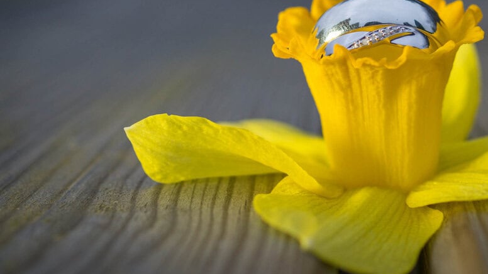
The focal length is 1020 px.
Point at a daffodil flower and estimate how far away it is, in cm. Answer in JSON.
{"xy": [386, 144], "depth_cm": 16.7}
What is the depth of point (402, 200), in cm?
16.7
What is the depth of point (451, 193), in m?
0.160
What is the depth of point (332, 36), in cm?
16.9
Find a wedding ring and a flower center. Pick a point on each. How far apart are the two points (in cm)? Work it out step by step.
Wedding ring: at (378, 22), depth ≈ 16.9 cm
Flower center: at (378, 92), depth ≈ 16.5 cm
Difference in the image plane ≈ 1.1 cm
Depth difference = 16.9 - 16.5 = 0.4 cm
Straight-line distance = √(difference in the image plane² + depth difference²) = √(1.1² + 0.4²) = 1.2 cm
